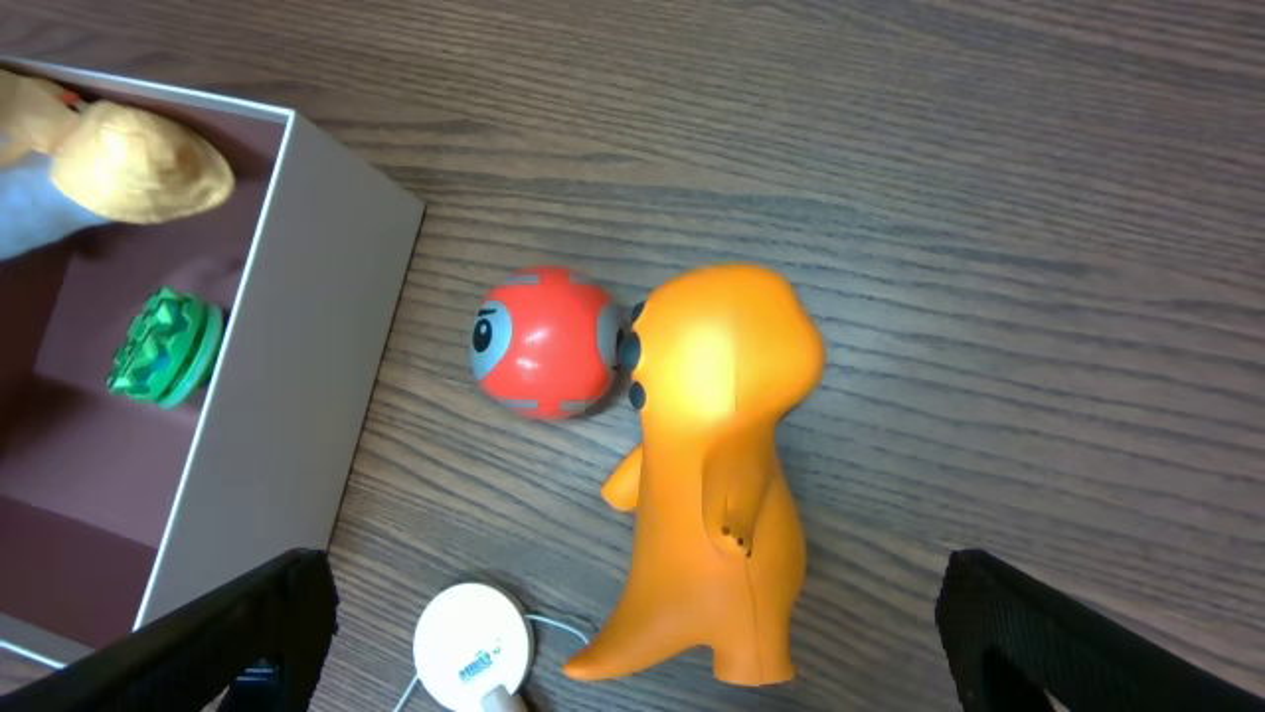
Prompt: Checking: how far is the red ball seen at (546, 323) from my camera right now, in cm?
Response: I'd estimate 22.5 centimeters.

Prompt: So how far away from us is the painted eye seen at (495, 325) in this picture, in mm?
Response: That's 227 millimeters.

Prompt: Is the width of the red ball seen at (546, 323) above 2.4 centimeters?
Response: yes

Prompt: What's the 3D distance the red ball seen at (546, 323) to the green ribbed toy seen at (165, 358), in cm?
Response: Looks like 17.3 centimeters.

